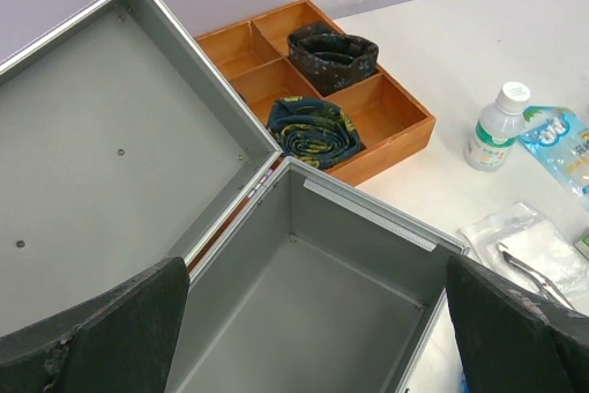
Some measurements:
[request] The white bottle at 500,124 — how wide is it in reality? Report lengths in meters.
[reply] roughly 0.042 meters
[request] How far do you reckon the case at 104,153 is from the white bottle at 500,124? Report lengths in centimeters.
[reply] roughly 36.6 centimeters
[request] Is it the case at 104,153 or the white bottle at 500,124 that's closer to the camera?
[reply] the case
